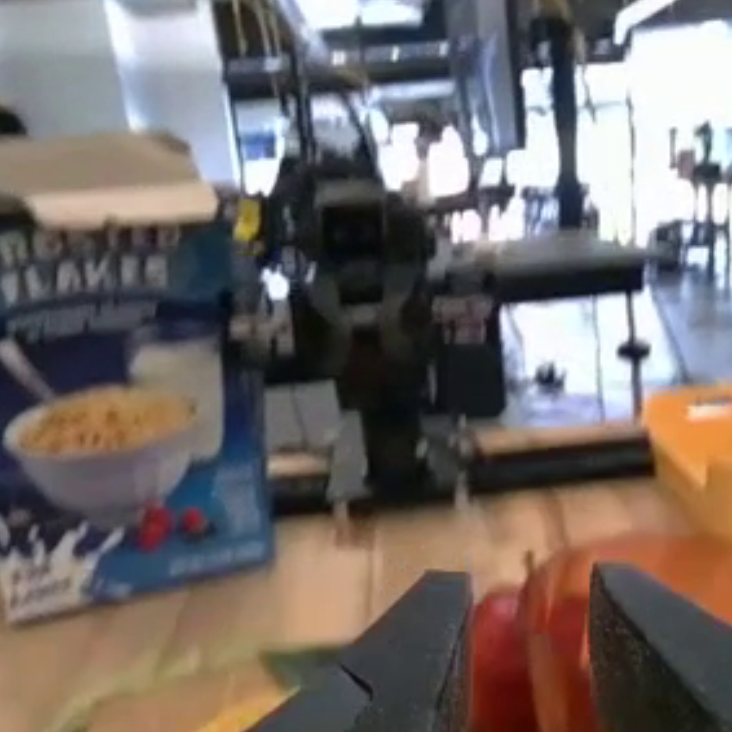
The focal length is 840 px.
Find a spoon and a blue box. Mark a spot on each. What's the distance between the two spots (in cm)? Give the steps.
Spoon: pixel (9, 350), depth ≈ 55.9 cm
Blue box: pixel (71, 231), depth ≈ 55.6 cm
Difference in the image plane ≈ 9.0 cm
Depth difference = 55.9 − 55.6 = 0.3 cm
Straight-line distance = √(difference in the image plane² + depth difference²) = √(9.0² + 0.3²) = 9.0 cm
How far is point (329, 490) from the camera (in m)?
0.743
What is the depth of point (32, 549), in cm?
58.8
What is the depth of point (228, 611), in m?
0.591
